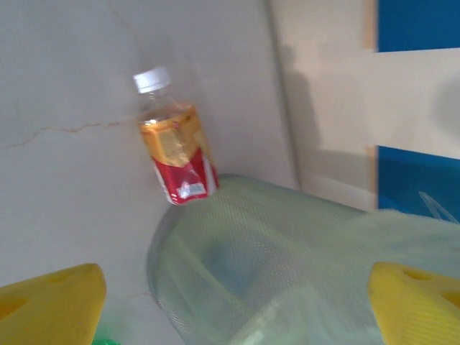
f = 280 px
With a tolerance of 3 cm, is the gripper pointed at the white ribbed cap?
no
if the hand moves 27 cm straight ahead, does it still fall short of the white ribbed cap
no
